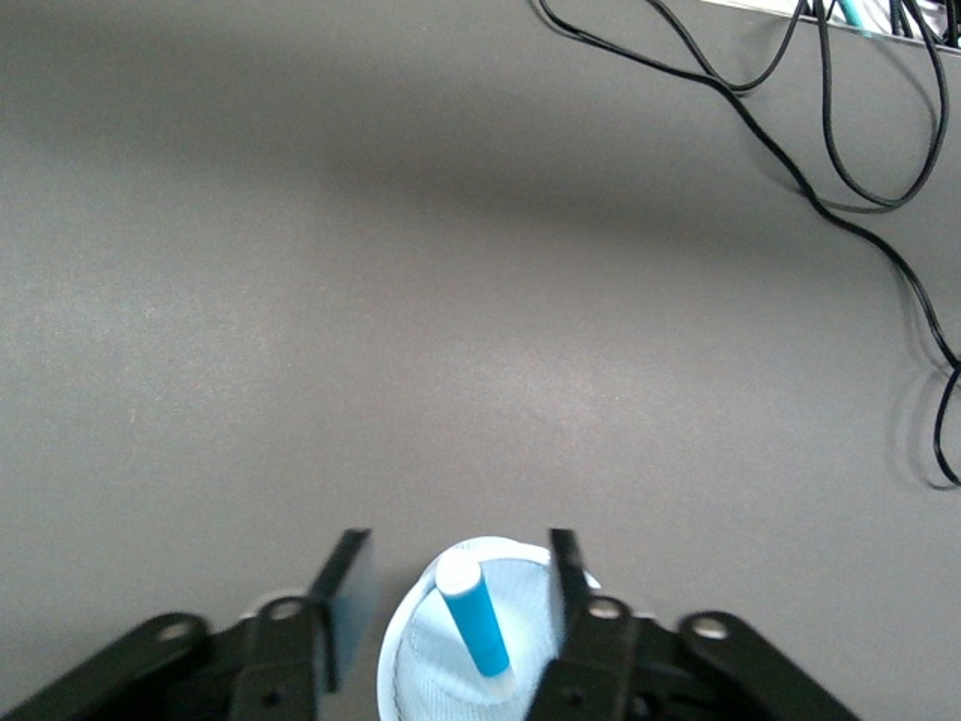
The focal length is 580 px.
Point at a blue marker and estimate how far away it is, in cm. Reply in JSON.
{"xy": [458, 577], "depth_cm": 18.1}
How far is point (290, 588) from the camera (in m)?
0.289
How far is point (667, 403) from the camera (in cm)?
33.2
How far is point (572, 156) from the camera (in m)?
0.364
